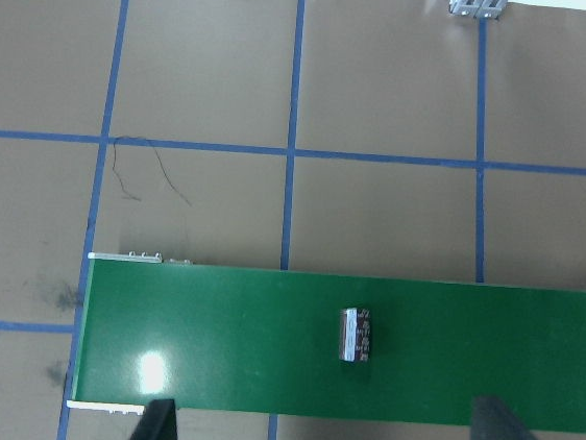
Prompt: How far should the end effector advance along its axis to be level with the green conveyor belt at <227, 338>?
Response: 13.4 inches

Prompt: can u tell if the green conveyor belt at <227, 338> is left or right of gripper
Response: left

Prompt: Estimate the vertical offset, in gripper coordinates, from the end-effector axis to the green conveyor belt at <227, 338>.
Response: 3.4 inches down

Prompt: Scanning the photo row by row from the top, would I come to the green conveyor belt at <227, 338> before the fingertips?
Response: yes

